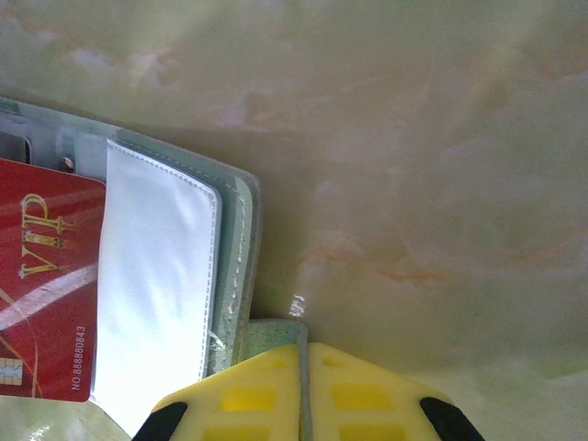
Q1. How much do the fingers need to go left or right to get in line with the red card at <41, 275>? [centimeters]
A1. Probably 8.5 cm left.

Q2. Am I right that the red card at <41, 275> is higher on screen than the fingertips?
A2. Yes.

